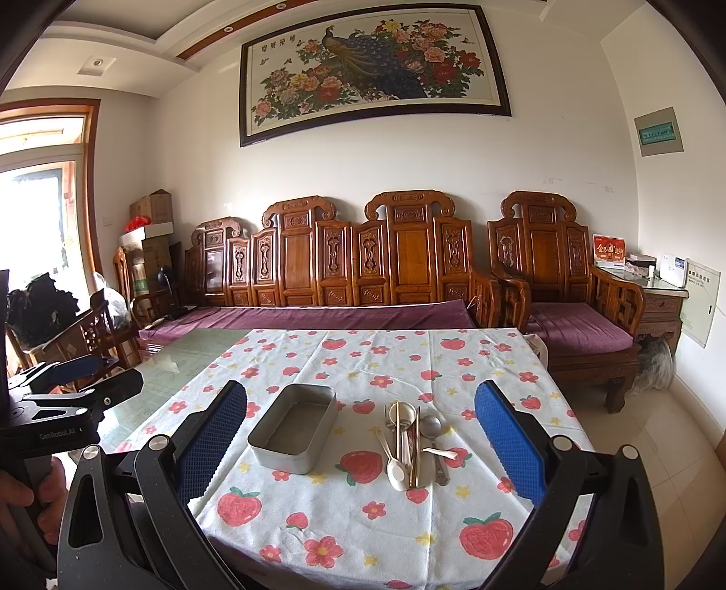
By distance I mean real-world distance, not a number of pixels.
| the point at (525, 307) / the point at (165, 316) distance | 2.17 meters. |
| distance between the point at (578, 236) and the point at (252, 494) | 1.90 meters. |
| the point at (230, 224) depth (from camera) | 1.79 meters. |
| farther of the point at (264, 102) and the point at (285, 476) | The point at (264, 102). |
| further back: the point at (165, 316) or the point at (525, 307) | The point at (165, 316). |
| estimated depth of the point at (252, 494) | 0.37 meters. |
